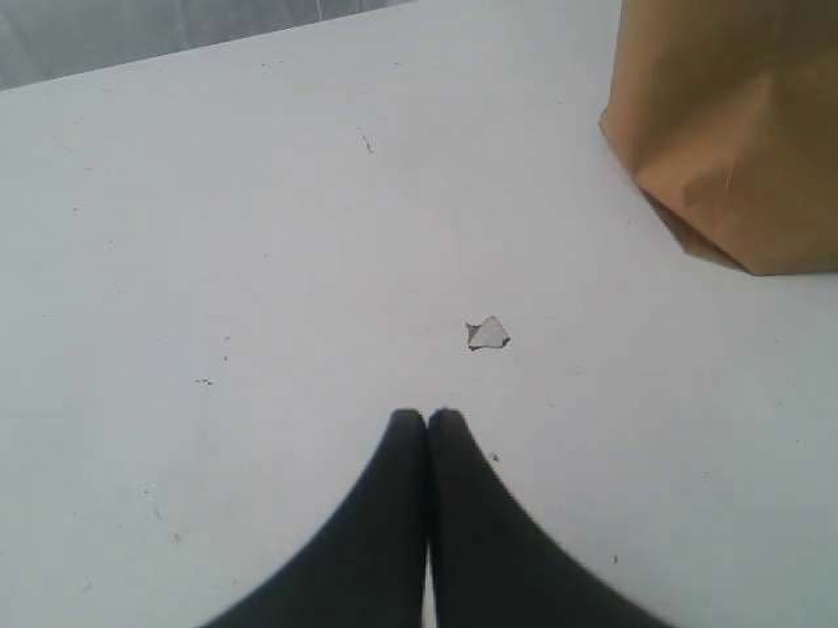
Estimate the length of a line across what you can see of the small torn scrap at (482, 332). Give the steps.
True span ~ 1.9 cm
Edge pixels: (468, 334), (506, 331)
Span in the image = sqrt((506 - 468)**2 + (334 - 331)**2) = 38 px
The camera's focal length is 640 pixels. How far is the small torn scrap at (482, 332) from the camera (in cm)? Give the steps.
Depth = focal length * true span / span in the image = 640 * 1.9 / 38 = 32.0 cm
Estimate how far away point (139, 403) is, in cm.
30.9
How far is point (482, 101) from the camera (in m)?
0.501
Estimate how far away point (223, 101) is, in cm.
55.0
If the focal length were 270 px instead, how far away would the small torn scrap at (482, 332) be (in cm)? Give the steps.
Depth = focal length * true span / span in the image = 270 * 1.9 / 38 = 13.5 cm
